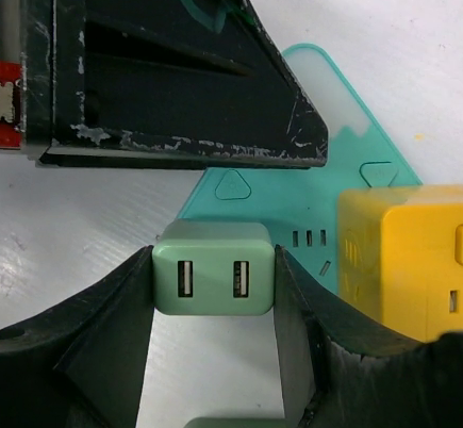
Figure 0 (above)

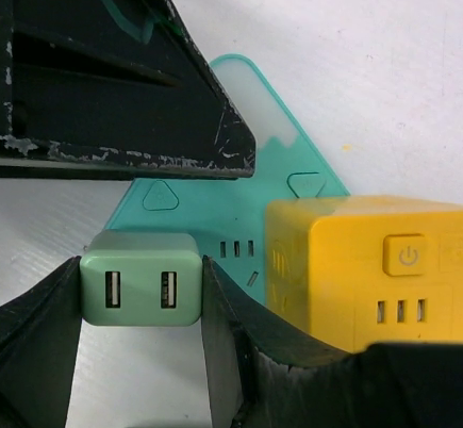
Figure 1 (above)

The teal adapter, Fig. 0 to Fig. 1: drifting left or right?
left
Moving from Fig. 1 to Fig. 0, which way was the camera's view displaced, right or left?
left
